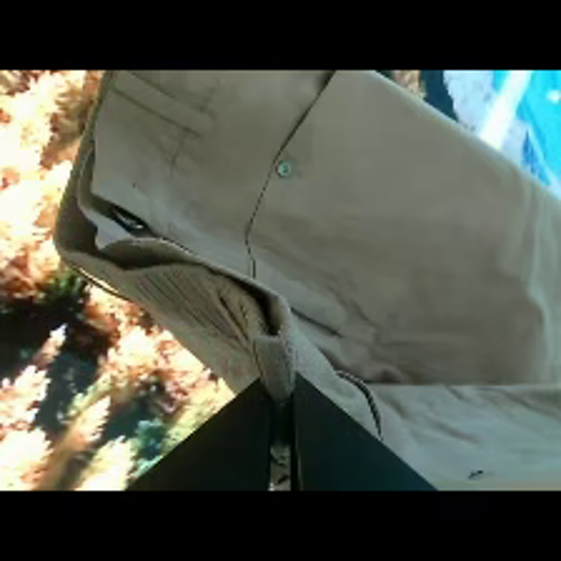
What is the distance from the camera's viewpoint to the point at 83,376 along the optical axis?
29.7 centimetres

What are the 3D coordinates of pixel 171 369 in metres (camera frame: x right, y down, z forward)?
(-0.048, 0.042, 0.323)

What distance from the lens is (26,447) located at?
28.2 cm

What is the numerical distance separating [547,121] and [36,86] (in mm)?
432

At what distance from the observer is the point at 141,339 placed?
31.3 cm

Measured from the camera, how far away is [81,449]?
0.296 meters

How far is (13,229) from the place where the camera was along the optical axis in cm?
27.9

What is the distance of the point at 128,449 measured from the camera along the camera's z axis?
309 millimetres

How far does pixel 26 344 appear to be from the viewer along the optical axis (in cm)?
28.2

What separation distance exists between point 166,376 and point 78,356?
0.160 ft

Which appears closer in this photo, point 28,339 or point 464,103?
point 28,339

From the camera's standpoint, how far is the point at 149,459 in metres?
0.316

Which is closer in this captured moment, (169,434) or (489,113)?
(169,434)

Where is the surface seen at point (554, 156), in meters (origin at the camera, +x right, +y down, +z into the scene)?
(0.259, -0.119, 0.532)

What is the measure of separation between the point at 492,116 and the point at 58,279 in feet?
1.200

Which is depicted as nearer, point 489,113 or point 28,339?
point 28,339

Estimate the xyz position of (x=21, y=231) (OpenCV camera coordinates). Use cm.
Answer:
(-11.2, -2.8, 28.1)

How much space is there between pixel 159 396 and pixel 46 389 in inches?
2.31

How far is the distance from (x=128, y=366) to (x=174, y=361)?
0.025 metres

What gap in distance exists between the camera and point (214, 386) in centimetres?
33.7
